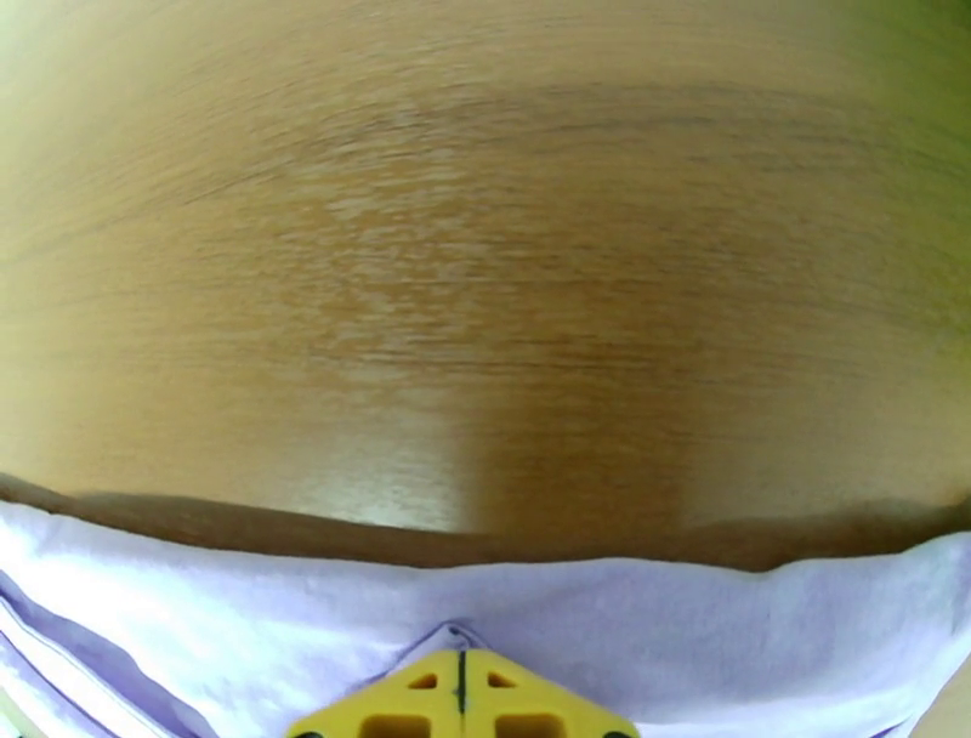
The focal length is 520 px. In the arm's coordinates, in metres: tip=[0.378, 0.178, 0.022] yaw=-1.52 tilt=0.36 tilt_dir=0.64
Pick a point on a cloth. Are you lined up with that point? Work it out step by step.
Cloth: pixel (136, 636)
Where the gripper would land: (495, 629)
Error right in the image ≈ -0.105 m
Error up in the image ≈ -0.025 m
Image right, in the arm's axes = (cos(yaw), sin(yaw)) = (cos(-1.52), sin(-1.52)) = (0.051, -0.999)
Image up, in the arm's axes = (-sin(yaw), cos(yaw)) = (0.999, 0.051)
Move = error right × image right + error up × image up = -0.105 × (0.051, -0.999) + (-0.025) × (0.999, 0.051) = (-0.030, 0.104) m
New position = tip + move = (0.378, 0.178) + (-0.030, 0.104) = (0.348, 0.282) m
Length of the move = √((-0.030)² + 0.104²) = 0.108 m
Lined up (within 0.02 m)? 0.108 ≥ 0.02, so no
